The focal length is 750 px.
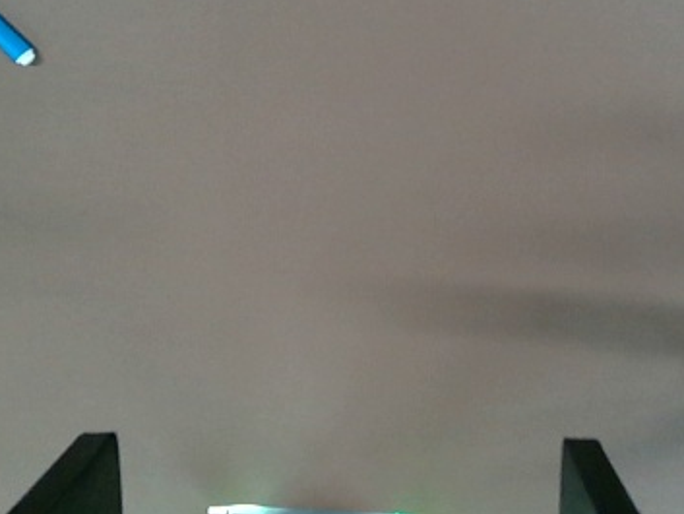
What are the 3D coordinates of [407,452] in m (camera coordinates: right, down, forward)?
(0.061, 0.176, 0.695)

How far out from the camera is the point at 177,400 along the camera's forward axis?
68.6 cm

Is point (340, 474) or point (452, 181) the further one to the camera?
point (340, 474)

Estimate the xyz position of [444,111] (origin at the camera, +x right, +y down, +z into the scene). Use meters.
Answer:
(0.078, -0.111, 0.559)

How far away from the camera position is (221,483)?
722 millimetres

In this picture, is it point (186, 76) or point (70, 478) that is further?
point (186, 76)

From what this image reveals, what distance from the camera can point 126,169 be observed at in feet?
1.955

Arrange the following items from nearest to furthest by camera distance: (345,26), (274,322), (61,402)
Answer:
(345,26) < (274,322) < (61,402)

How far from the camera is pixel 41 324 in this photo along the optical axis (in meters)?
0.662

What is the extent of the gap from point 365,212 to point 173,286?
0.173 m

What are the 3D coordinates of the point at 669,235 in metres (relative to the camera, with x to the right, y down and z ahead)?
(0.265, -0.017, 0.590)

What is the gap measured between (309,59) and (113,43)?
145mm

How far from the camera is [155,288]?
63.9cm

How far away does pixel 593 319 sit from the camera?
0.627 meters

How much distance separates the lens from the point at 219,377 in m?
0.673

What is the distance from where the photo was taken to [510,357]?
25.48 inches

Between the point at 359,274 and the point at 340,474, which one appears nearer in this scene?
the point at 359,274

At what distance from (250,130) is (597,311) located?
1.055 ft

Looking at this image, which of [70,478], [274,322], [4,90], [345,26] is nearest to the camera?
[70,478]

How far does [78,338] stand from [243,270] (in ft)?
0.522

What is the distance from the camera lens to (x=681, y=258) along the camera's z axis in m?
0.598

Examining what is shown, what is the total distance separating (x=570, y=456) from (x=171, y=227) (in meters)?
0.513

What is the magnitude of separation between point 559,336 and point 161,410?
354mm
